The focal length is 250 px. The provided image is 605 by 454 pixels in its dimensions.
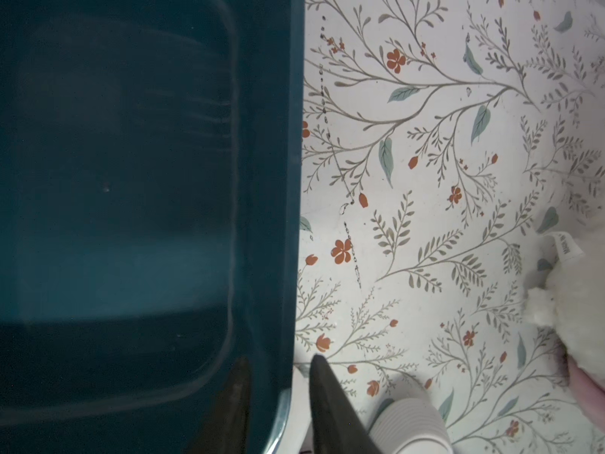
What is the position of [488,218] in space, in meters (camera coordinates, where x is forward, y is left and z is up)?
(0.212, -0.145, 0.007)

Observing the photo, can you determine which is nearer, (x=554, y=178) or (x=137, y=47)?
(x=137, y=47)

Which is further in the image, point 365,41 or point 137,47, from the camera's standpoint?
point 365,41

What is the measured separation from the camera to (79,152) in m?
0.117

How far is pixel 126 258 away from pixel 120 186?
0.035 metres

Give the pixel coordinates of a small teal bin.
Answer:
[267, 196]

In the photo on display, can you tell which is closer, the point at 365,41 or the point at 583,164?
the point at 365,41

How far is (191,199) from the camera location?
0.433 ft

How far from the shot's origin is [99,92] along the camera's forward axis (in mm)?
118

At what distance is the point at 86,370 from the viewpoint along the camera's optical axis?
0.407ft

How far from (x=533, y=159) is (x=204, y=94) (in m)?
0.260

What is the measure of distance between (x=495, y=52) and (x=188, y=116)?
23.0 centimetres

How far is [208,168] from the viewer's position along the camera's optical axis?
13.3cm

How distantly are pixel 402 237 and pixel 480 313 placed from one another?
9.8cm

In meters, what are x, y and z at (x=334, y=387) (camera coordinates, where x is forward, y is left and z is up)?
(0.076, -0.009, -0.045)

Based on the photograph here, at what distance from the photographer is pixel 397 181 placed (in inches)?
7.12

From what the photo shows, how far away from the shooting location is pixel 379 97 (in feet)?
0.563

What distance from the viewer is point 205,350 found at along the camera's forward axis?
139 millimetres
